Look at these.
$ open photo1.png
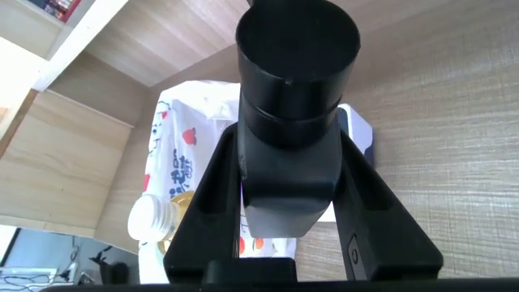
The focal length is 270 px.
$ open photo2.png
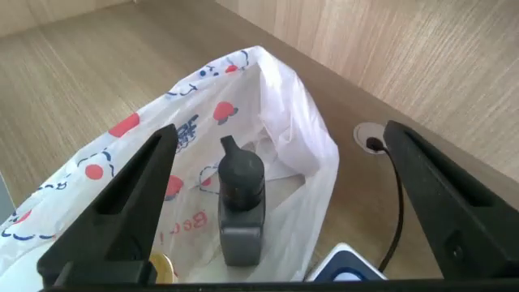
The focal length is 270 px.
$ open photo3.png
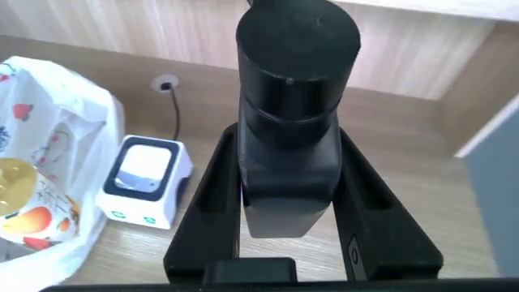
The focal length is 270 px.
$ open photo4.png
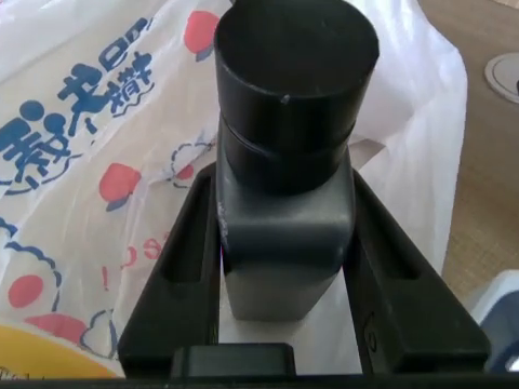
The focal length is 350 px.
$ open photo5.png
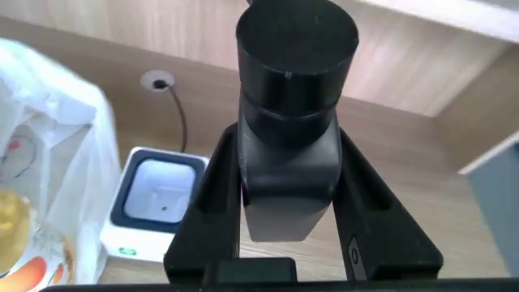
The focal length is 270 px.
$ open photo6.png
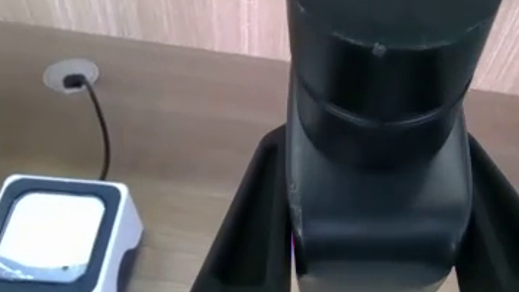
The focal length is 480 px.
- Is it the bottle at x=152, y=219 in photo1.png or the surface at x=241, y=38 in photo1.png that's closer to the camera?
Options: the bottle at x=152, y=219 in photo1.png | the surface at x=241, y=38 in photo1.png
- the surface at x=241, y=38 in photo1.png
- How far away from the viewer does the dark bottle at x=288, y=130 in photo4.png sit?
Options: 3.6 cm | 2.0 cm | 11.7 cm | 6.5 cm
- 6.5 cm
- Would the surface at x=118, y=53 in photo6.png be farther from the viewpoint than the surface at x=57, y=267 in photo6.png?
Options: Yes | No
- Yes
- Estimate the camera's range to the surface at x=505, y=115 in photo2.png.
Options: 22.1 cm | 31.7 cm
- 31.7 cm
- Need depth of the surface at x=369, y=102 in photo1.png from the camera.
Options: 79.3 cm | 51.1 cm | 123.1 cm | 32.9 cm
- 32.9 cm
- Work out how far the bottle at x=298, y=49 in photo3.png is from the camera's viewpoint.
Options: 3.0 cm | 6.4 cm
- 6.4 cm
